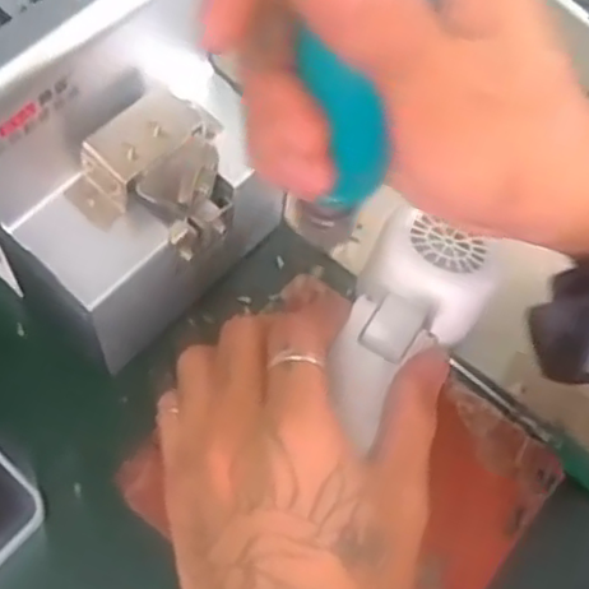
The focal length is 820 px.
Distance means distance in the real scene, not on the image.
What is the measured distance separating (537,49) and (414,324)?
150 millimetres

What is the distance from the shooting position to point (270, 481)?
0.274 m

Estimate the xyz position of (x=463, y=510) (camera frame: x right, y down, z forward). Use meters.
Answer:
(0.069, 0.090, 0.340)

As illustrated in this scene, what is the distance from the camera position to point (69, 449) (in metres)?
0.372

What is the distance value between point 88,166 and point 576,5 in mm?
287

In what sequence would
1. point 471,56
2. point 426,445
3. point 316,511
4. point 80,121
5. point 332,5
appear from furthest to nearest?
point 80,121 → point 426,445 → point 316,511 → point 471,56 → point 332,5

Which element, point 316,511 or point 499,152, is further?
point 316,511

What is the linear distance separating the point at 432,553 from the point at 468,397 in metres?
0.069

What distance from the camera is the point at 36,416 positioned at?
0.377 m

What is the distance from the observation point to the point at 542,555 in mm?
363

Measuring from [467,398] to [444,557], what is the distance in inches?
2.69

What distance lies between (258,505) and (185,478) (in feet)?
0.127

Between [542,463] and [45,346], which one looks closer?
[542,463]

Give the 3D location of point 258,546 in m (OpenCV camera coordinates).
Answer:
(-0.012, 0.085, 0.270)

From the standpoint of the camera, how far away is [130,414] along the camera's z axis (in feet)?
1.257

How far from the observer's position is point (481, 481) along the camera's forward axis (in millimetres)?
345

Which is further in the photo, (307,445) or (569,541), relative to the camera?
(569,541)

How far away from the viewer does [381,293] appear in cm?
36.7

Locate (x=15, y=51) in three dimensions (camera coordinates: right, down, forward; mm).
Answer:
(-100, -86, 291)

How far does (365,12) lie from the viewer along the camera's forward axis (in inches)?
7.39

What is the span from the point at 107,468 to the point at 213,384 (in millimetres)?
97

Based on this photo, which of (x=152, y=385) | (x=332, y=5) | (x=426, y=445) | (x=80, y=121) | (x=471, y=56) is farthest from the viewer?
(x=152, y=385)

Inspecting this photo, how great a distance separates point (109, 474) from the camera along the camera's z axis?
371mm
